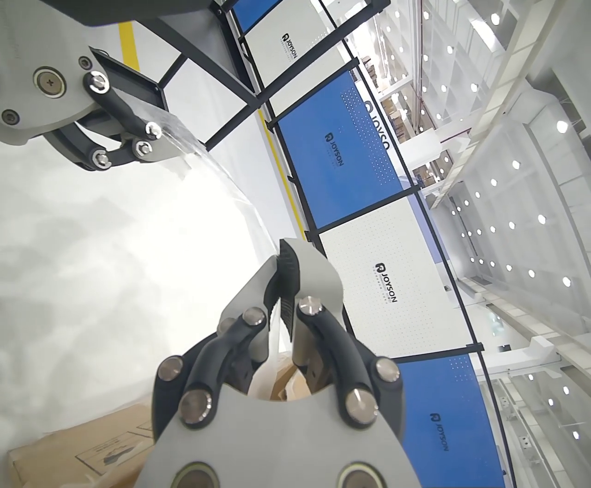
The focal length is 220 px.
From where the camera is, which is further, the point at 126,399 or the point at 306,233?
the point at 306,233

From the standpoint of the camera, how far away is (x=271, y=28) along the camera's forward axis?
2.62 meters

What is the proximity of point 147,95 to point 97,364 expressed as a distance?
2.967ft

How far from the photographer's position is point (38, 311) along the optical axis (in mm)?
221

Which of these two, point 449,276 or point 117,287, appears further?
point 449,276

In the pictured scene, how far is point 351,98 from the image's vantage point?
87.15 inches

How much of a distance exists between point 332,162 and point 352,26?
192.7 centimetres

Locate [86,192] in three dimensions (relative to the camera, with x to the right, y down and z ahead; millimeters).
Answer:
(-262, -71, 294)

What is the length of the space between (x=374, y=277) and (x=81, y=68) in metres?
2.30

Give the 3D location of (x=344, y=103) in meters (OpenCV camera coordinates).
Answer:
(0.629, -1.465, 2.247)

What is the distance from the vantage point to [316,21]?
2357 millimetres

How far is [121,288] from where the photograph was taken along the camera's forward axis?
293 mm

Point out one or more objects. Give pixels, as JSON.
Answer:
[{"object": "clear film", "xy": [221, 179]}]

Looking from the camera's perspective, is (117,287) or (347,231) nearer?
(117,287)

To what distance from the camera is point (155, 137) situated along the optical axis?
14.7cm

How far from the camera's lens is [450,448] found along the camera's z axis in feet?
5.86

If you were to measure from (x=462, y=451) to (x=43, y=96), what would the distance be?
9.555ft

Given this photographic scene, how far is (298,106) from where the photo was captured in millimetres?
2491
